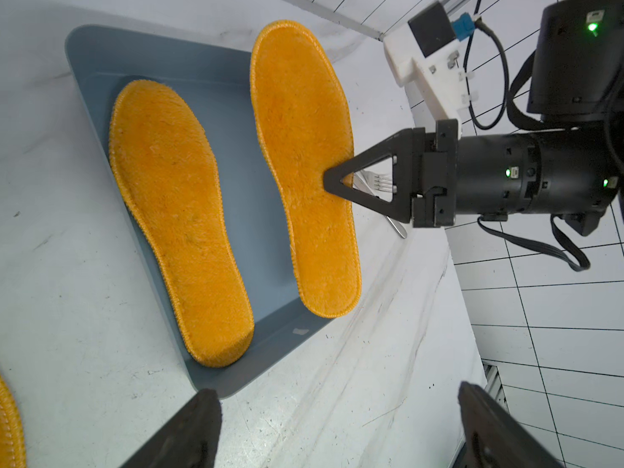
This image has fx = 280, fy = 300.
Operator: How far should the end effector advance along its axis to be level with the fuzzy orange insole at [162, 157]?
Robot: The along-axis distance from the fingertips to the fuzzy orange insole at [162, 157] works out to 16.7 centimeters.
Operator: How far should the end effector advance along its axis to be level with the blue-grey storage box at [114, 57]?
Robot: The along-axis distance from the fingertips to the blue-grey storage box at [114, 57] works out to 19.3 centimeters.
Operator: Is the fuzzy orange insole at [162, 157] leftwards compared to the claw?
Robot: yes
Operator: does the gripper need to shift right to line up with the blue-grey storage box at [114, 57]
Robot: no
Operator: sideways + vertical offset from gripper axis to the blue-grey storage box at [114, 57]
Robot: To center the blue-grey storage box at [114, 57] on the tool axis, the gripper moves 16.7 centimeters left and 10.5 centimeters up.
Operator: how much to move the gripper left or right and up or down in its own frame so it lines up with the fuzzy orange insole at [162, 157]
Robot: The sideways and vertical offset from the gripper's axis to the fuzzy orange insole at [162, 157] is 13.3 centimeters left and 3.8 centimeters up.
